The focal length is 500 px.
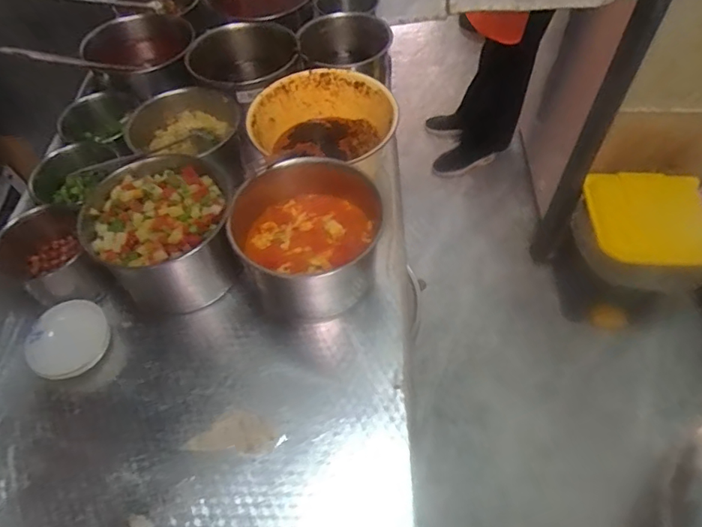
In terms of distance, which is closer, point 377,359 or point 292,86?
point 377,359

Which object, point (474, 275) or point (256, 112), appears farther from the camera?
point (474, 275)

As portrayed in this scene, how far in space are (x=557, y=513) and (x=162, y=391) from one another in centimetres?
98.5

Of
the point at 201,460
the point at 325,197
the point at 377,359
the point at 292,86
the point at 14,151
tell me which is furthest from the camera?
the point at 14,151

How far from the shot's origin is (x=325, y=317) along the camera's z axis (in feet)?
1.912

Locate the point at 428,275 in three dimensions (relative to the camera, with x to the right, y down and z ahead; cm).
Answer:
(23.0, 3.4, 148.7)

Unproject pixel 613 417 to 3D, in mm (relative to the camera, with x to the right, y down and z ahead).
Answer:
(645, 378, 1233)

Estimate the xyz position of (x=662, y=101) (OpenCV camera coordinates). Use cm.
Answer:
(67.1, -34.8, 108.2)

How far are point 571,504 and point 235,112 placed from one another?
1098 mm

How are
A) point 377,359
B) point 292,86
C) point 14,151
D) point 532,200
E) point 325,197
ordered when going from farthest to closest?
1. point 532,200
2. point 14,151
3. point 292,86
4. point 325,197
5. point 377,359

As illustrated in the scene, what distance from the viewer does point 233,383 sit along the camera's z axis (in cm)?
55.4

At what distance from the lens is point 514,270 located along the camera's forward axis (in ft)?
4.831

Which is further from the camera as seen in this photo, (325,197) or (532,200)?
(532,200)

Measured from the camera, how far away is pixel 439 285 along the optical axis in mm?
1470

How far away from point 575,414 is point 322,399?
954 mm

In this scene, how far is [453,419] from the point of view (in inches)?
49.97

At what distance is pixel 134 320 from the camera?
23.83 inches

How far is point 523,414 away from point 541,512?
0.736 ft

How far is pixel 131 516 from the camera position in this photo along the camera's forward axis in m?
0.481

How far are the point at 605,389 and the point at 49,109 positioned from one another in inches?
59.19

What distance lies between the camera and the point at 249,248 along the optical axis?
59.7cm

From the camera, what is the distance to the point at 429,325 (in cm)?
138.9

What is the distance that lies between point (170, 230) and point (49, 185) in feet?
0.728
